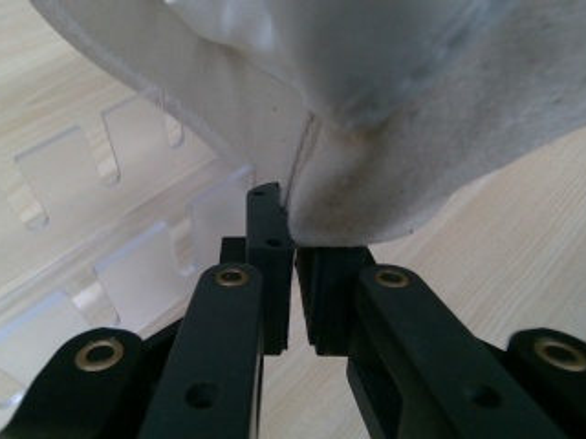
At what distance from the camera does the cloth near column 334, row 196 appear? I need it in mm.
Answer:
82 mm.
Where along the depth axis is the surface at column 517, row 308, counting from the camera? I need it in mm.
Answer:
Close to 206 mm.
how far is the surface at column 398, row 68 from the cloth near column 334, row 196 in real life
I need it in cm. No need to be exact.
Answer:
Best guess: 3 cm.
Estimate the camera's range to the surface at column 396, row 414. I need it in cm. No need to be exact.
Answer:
7 cm from the camera.
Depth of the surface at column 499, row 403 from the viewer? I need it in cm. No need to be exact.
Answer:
Looks like 5 cm.
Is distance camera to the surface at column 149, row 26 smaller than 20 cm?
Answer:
yes
